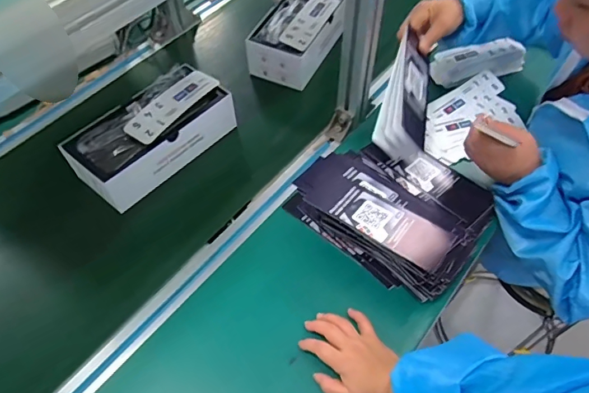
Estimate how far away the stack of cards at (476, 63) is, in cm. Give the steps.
Endpoints: (429, 73), (526, 51)
Real size ≈ 19.4 cm
Size in pixels = sqrt((526 - 429)^2 + (73 - 51)^2) = 99 px
Focal length ≈ 440 px
Depth = focal length * real size / size in pixels = 440 * 19.4 / 99 = 86.2 cm
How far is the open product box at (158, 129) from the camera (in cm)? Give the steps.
Endpoints: (84, 184), (219, 83)
Real size ≈ 28.0 cm
Size in pixels = sqrt((219 - 84)^2 + (184 - 83)^2) = 169 px
Depth = focal length * real size / size in pixels = 440 * 28.0 / 169 = 72.9 cm
